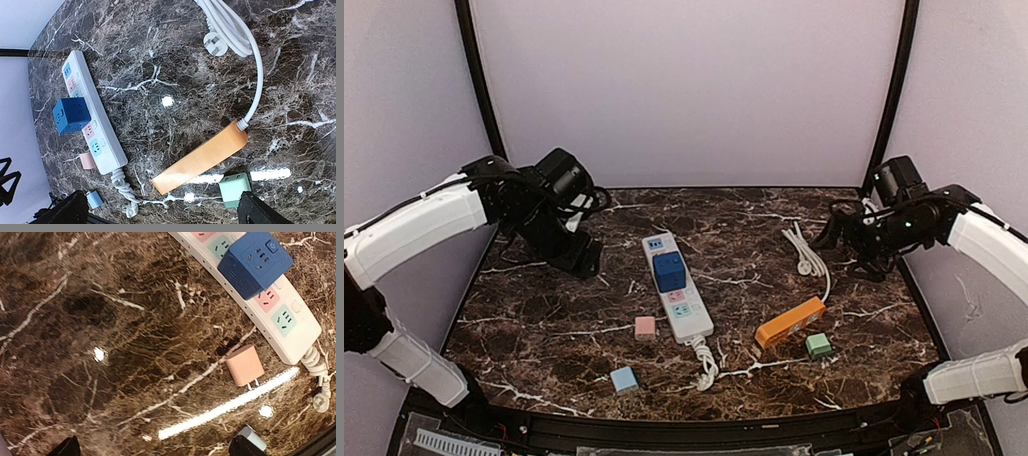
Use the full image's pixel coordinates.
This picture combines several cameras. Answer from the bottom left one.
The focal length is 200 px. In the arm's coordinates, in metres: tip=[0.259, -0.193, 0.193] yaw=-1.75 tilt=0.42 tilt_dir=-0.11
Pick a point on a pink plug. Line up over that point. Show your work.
Pink plug: at (244, 366)
Where the gripper would land: (160, 380)
Gap right in the image ≈ 0.109 m
Gap up in the image ≈ 0.020 m
Image right, in the arm's axes = (cos(yaw), sin(yaw)) = (cos(-1.75), sin(-1.75)) = (-0.178, -0.984)
Image up, in the arm's axes = (-sin(yaw), cos(yaw)) = (0.984, -0.178)
Move = gap right × image right + gap up × image up = 0.109 × (-0.178, -0.984) + 0.020 × (0.984, -0.178) = (0.000, -0.111) m
New position = tip + move = (0.259, -0.193) + (0.000, -0.111) = (0.259, -0.304) m
Length of the move = √(0.000² + (-0.111)²) = 0.111 m
Lined up before the move (within 0.02 m)? 0.111 ≥ 0.02, so no
